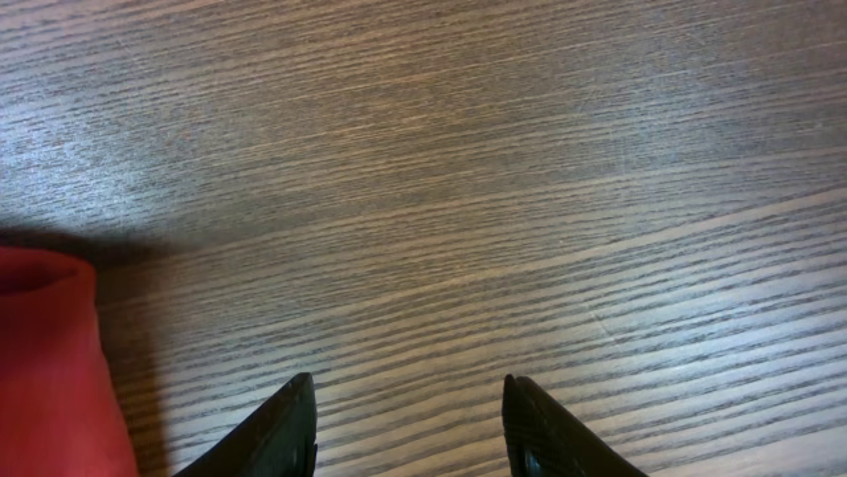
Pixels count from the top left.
1. Tell me whether the red cloth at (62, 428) sits left of the fingers. True or false?
true
2. How far does the red cloth lie from the point of view of this shot (mm)?
140 millimeters
3. in gripper frame, up/down to the red cloth (mm)?
44 millimeters down
